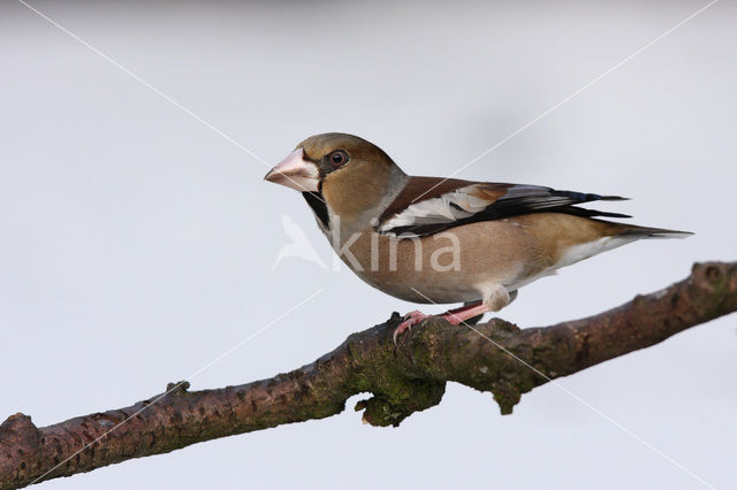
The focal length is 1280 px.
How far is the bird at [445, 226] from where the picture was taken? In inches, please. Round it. ~19 inches
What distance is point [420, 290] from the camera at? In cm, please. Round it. ~49 centimeters
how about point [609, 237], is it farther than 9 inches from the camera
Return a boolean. true
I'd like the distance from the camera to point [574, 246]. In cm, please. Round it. ~50 centimeters
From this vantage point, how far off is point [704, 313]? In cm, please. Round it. ~35 centimeters
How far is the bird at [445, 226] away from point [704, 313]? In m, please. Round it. ~0.16 meters
